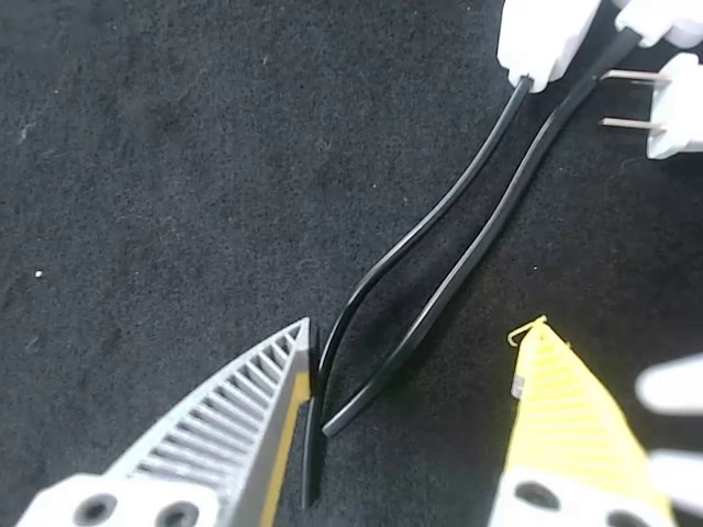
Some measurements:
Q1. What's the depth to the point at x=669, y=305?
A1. 12.8cm from the camera.

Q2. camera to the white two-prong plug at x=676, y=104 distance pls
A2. It's about 12.4cm away.

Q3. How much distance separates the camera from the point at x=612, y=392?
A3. I'd say 12.8cm.

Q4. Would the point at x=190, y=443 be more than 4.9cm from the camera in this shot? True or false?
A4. True.

